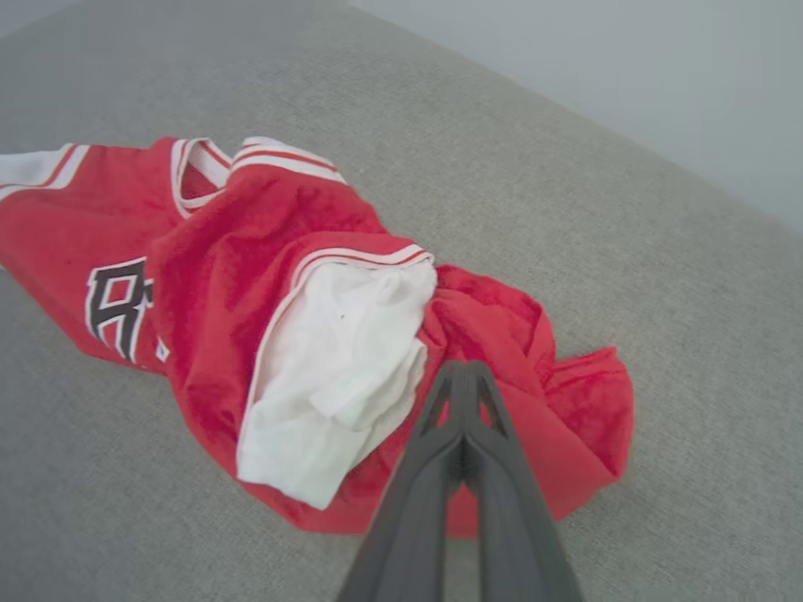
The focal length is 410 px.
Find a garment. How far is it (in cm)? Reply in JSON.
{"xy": [212, 264], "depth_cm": 17.8}
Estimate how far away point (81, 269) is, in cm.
19.1
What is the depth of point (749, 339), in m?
0.250
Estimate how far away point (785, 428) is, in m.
0.225
